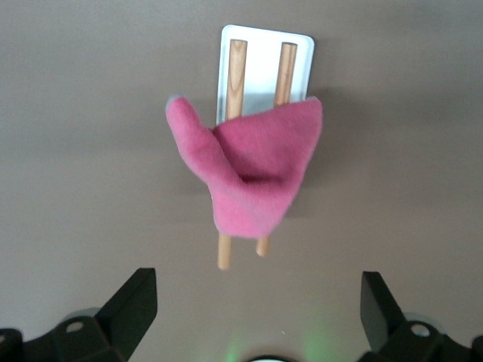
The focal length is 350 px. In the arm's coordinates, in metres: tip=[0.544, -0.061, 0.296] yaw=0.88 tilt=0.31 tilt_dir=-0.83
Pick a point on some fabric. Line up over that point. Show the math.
Fabric: at (251, 160)
Going straight down, the gripper lands at: (275, 169)
Gap right in the image ~ -0.021 m
Gap up in the image ~ 0.005 m
Image right, in the arm's axes = (cos(yaw), sin(yaw)) = (cos(0.88), sin(0.88)) = (0.637, 0.771)
Image up, in the arm's axes = (-sin(yaw), cos(yaw)) = (-0.771, 0.637)
Move = gap right * image right + gap up * image up = -0.021 * (0.637, 0.771) + 0.005 * (-0.771, 0.637) = (-0.017, -0.013) m
Goal = tip + move = (0.544, -0.061) + (-0.017, -0.013) = (0.527, -0.074) m
Distance to move = sqrt((-0.017)**2 + (-0.013)**2) = 0.021 m
Lined up before moving (within 0.02 m)? 0.021 >= 0.02, so no
